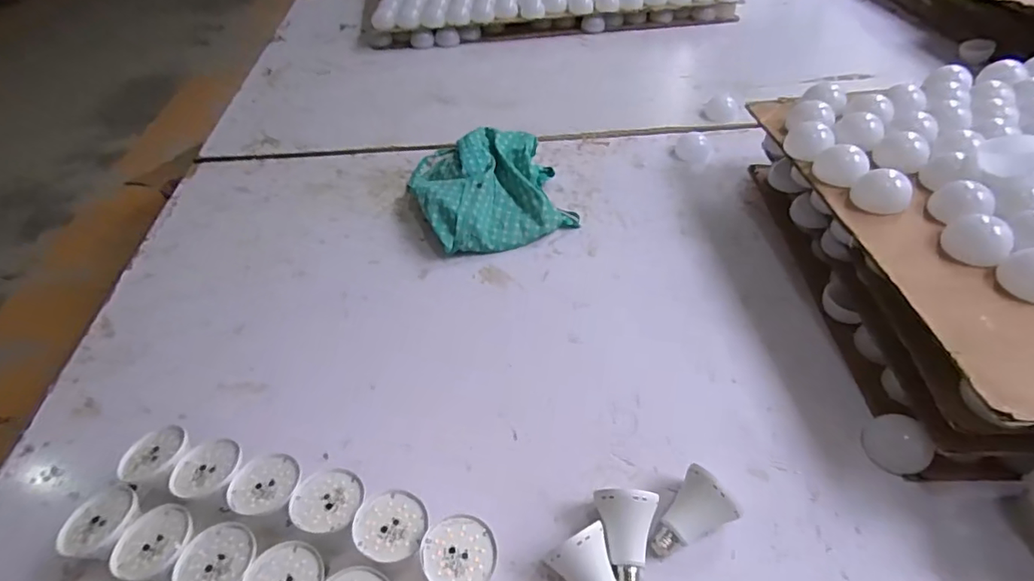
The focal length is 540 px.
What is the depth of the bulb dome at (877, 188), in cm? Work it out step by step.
Opposite edges: (849, 191), (913, 191)
Real span ≈ 8.2 cm
Span in the image = 913 - 849 = 64 px
Depth = focal length · real span / span in the image = 540 · 8.2 / 64 = 69.2 cm
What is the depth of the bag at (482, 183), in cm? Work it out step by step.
Opposite edges: (433, 232), (551, 167)
Real span ≈ 23.9 cm
Span in the image = √((551 - 433)² + (232 - 167)²) = 135 px
Depth = focal length · real span / span in the image = 540 · 23.9 / 135 = 95.6 cm
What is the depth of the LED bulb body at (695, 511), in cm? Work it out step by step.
Opposite edges: (650, 547), (734, 501)
Real span ≈ 9.7 cm
Span in the image = √((734 - 650)² + (547 - 501)²) = 96 px
Depth = focal length · real span / span in the image = 540 · 9.7 / 96 = 54.6 cm
